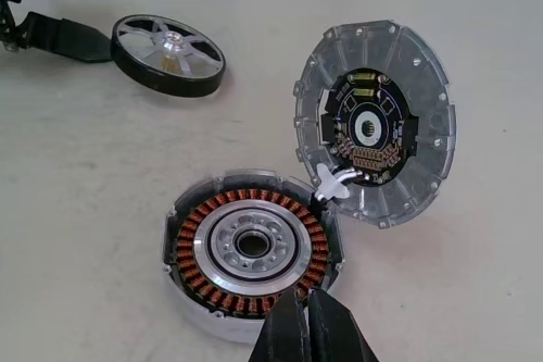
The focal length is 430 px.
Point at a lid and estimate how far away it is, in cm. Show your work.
Position in the image: (374, 108)
Edges: (367, 23), (383, 228)
Span in pixels = sqrt((383 - 367)**2 + (228 - 23)**2) = 206 px
Actual span ~ 8.6 cm
Distance from the camera = focal length * actual span / span in pixels = 430 * 8.6 / 206 = 18.0 cm
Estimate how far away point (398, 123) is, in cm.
18.2
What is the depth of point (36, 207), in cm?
25.1
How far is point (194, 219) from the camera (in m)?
0.219
